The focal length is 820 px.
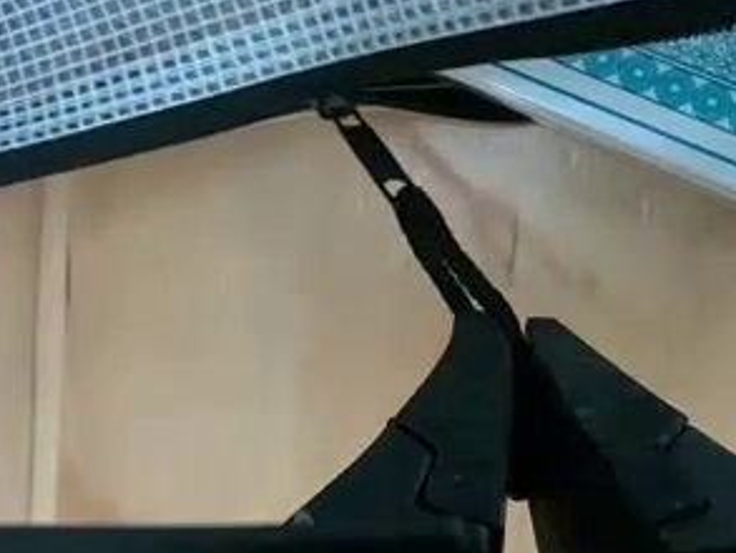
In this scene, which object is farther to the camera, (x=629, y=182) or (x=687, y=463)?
(x=629, y=182)

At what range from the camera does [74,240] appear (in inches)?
7.17

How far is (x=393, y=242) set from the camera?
0.507 feet

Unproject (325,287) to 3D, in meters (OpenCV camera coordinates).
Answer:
(-0.008, 0.002, 0.161)

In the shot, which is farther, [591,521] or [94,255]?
[94,255]

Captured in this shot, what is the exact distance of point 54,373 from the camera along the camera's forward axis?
0.186 metres

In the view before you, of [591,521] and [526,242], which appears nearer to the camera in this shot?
[591,521]

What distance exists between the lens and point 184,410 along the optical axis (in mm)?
175

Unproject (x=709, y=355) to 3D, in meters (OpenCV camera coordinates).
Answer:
(0.060, 0.014, 0.139)

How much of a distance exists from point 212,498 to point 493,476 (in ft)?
0.394

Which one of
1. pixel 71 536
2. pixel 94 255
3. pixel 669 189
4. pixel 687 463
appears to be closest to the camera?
pixel 71 536

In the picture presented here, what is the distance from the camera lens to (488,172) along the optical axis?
147 mm

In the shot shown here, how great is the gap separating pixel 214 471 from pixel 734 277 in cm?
10.9

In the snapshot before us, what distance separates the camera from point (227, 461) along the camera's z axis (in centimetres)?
17.3

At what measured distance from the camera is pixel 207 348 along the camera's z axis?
0.173m

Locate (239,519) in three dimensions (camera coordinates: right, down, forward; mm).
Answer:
(-25, 49, 173)

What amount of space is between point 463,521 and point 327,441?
4.25 inches

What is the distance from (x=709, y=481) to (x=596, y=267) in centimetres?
8.4

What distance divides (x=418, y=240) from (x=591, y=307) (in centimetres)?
3.4

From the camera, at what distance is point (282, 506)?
0.555 feet

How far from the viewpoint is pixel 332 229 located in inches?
6.28

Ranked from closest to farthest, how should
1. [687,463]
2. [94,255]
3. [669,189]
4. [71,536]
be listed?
[71,536], [687,463], [669,189], [94,255]

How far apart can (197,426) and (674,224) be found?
0.339ft
